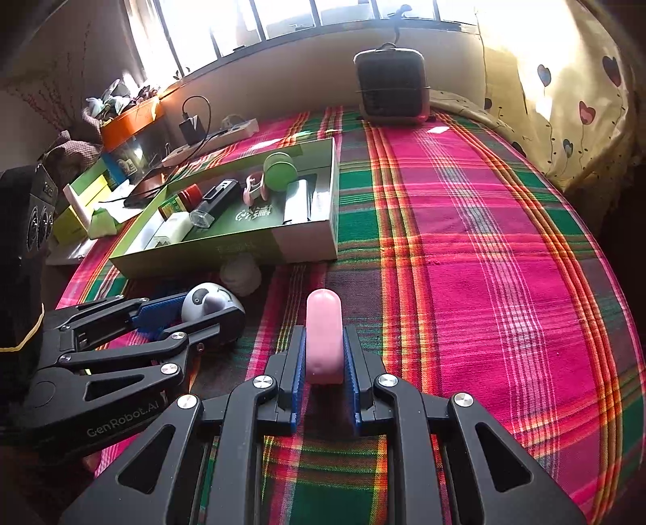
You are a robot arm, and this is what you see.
Operator: Please state where the rounded pink plastic clip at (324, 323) is relative to the camera as three numbers (x, y, z) in centimeters, using axes x forward, y left, z up.
Robot: 11.3, -0.1, -2.4
